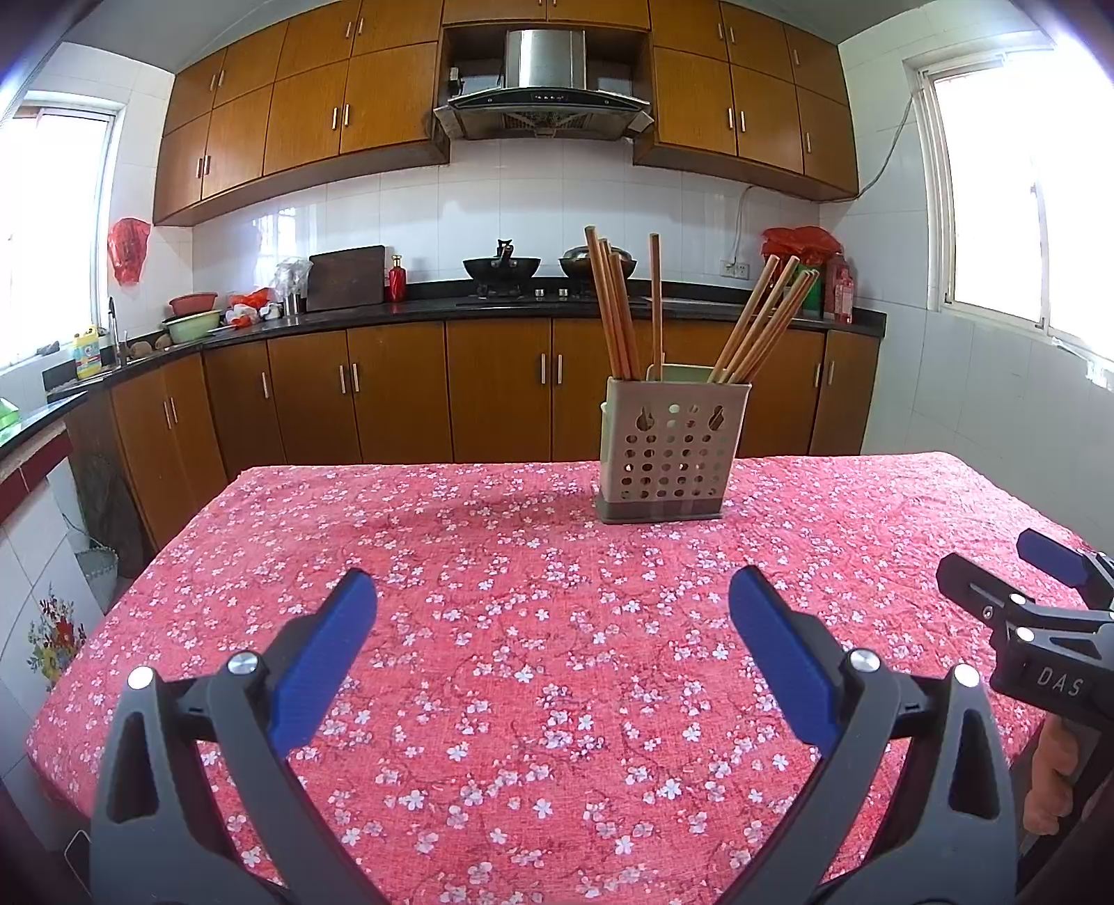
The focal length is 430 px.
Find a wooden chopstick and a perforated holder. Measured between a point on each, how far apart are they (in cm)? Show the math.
Wooden chopstick: at (764, 347), depth ≈ 33.1 cm
Perforated holder: at (670, 431), depth ≈ 37.4 cm
Difference in the image plane ≈ 10.6 cm
Depth difference = 37.4 − 33.1 = 4.3 cm
Distance = √(difference in the image plane² + depth difference²) = √(10.6² + 4.3²) = 11.4 cm
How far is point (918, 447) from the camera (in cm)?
135.8
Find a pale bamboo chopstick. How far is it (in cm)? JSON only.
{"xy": [725, 356], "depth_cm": 36.9}
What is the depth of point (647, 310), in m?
1.453
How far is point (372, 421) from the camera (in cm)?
153.8
